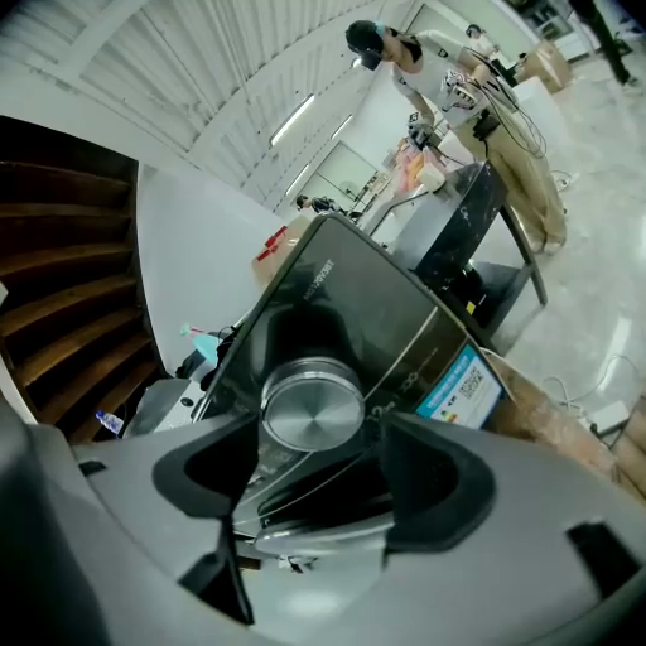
Give me the width of the dial at (312, 405), please.
A. 6 centimetres
B. 13 centimetres
C. 26 centimetres
A
Tell which is farther away: the blue sticker at (463, 385) or the washing machine at (350, 297).
A. the blue sticker
B. the washing machine
A
